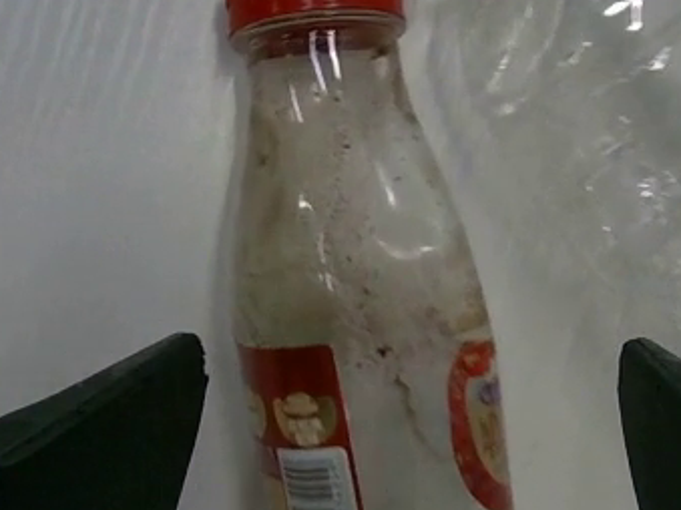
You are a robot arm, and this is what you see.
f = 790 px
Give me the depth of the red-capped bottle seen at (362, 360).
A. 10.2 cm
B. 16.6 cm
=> B
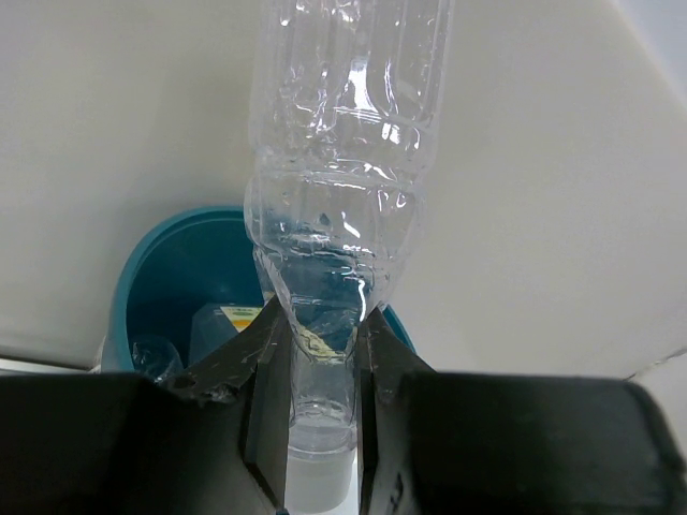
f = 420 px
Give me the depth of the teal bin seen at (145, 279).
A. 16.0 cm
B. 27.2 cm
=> B
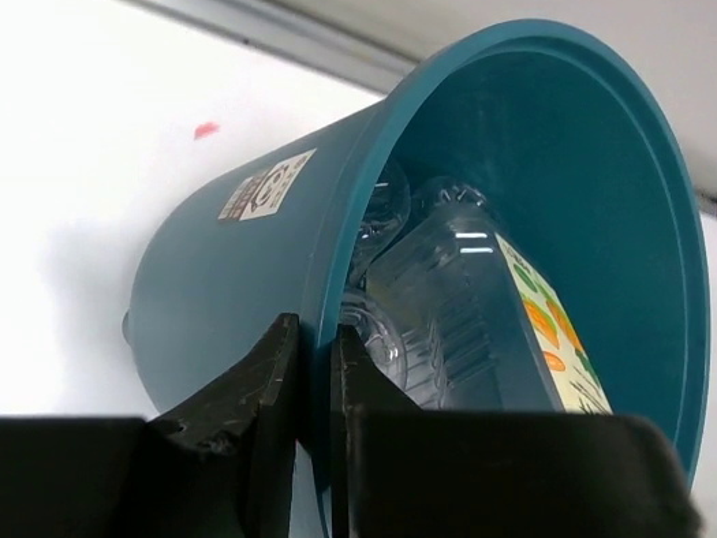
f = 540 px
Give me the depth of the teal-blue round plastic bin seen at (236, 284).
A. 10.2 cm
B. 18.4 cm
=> B
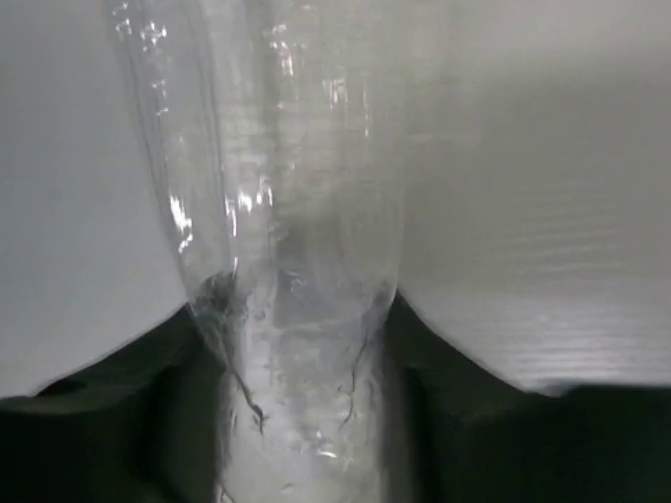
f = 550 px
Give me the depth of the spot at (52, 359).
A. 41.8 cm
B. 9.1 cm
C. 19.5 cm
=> C
